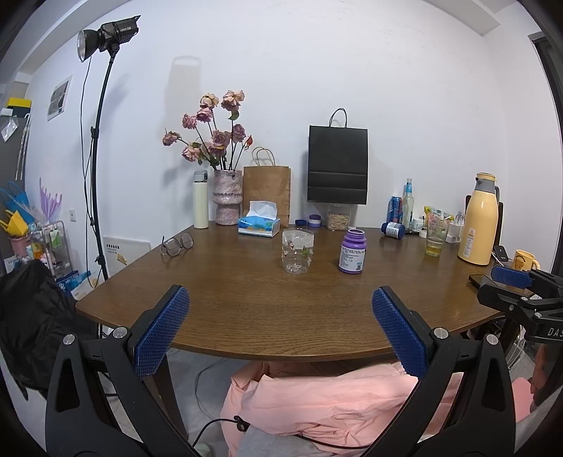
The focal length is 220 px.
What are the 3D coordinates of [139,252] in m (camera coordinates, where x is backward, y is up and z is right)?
(-1.067, -0.168, -0.816)

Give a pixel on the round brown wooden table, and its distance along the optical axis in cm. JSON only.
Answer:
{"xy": [267, 309], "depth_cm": 34.2}

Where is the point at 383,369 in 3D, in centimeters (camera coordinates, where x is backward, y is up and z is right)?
(-26.0, -23.3, 16.7)

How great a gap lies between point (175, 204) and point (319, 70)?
3.222 feet

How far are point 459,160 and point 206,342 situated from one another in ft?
4.726

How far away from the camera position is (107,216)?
1.031 m

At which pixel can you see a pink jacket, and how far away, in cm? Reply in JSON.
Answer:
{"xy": [334, 397], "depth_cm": 20.6}

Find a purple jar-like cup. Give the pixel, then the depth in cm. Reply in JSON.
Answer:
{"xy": [352, 250], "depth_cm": 47.3}

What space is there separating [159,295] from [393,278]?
1.674 feet

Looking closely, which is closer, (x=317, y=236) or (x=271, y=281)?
(x=271, y=281)

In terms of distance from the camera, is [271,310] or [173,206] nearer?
[271,310]

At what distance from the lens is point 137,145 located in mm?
944

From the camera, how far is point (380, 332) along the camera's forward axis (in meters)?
0.274

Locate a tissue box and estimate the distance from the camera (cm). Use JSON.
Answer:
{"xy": [259, 223], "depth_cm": 76.5}

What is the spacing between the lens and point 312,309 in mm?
345

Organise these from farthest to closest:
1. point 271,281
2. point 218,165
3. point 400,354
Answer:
point 218,165
point 271,281
point 400,354

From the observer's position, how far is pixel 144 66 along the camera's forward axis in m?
0.835

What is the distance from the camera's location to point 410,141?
0.910 metres

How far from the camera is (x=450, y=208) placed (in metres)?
0.980

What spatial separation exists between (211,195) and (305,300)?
2.426 ft

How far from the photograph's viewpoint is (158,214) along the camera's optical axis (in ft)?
3.362

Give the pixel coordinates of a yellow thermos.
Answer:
(479,220)
